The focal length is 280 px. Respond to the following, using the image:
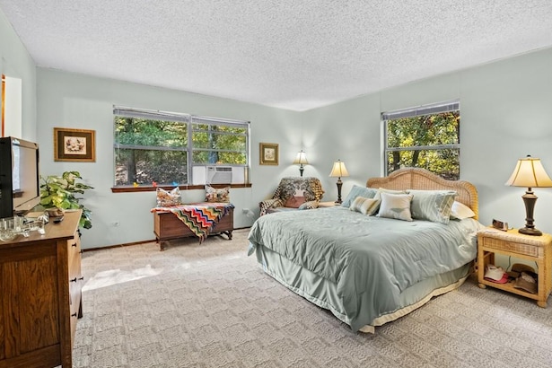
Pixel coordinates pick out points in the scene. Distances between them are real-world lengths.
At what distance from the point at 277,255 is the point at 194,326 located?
1.14 m

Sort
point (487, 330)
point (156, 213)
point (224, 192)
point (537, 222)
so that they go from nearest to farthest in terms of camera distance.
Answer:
point (487, 330)
point (537, 222)
point (156, 213)
point (224, 192)

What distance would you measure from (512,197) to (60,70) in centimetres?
588

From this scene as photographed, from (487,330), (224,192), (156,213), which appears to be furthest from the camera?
(224,192)

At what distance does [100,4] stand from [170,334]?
8.58ft

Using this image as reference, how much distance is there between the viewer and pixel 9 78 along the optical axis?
2810 mm

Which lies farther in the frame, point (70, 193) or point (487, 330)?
point (70, 193)

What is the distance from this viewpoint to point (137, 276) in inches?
124

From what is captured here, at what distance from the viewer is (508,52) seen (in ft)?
9.90

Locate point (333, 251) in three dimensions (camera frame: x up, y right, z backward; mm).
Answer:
(-553, 470, -2277)

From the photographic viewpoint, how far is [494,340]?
197 cm

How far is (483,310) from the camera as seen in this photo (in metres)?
2.41

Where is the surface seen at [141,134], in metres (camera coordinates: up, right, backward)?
(0.80, -2.15, -4.49)

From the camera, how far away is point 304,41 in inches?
111

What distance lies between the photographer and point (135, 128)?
14.6 feet

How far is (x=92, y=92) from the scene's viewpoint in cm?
404

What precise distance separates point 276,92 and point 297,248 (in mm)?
2959

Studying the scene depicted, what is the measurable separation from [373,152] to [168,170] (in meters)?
3.48

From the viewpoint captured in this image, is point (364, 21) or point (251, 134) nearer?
point (364, 21)

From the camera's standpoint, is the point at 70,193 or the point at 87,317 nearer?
the point at 87,317

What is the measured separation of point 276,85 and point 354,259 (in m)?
3.12

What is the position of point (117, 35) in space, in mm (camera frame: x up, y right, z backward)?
(1450, -1549, -2738)

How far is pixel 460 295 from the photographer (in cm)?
267
